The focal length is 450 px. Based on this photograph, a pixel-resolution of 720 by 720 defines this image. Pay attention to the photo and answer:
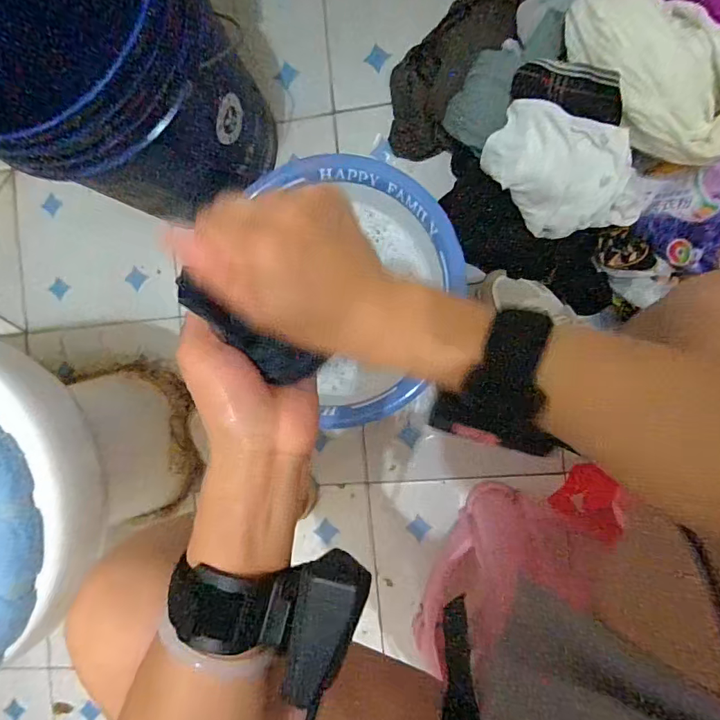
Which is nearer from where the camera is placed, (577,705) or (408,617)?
(577,705)

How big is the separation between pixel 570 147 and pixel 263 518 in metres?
0.48

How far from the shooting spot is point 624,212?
21.24 inches

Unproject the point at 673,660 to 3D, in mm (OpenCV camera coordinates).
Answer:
(197, 189, 281)

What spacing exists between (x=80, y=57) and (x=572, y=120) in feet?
1.74

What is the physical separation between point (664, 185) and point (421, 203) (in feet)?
0.98

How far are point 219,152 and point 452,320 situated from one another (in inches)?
19.48

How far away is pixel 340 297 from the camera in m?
0.21

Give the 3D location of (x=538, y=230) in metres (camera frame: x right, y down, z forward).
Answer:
(0.217, -0.157, 0.545)

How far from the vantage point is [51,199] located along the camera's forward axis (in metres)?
0.80

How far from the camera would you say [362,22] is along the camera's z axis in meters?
0.70

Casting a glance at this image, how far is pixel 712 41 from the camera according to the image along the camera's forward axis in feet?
1.50

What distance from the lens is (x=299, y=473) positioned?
0.776 feet

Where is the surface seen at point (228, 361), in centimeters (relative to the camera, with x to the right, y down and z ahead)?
(-6.5, 0.1, 22.1)

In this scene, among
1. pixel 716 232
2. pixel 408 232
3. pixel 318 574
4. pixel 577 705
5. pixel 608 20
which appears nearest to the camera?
pixel 318 574

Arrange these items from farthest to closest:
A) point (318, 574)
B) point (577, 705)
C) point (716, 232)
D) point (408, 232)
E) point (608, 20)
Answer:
1. point (408, 232)
2. point (716, 232)
3. point (608, 20)
4. point (577, 705)
5. point (318, 574)

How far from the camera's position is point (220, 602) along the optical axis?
0.22 metres

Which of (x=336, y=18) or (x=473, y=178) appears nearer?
(x=473, y=178)

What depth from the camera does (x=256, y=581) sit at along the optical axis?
0.22 metres

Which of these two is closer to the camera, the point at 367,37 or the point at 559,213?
the point at 559,213

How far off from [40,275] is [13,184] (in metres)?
0.16

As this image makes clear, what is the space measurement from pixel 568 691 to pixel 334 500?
466mm

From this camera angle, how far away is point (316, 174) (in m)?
0.60
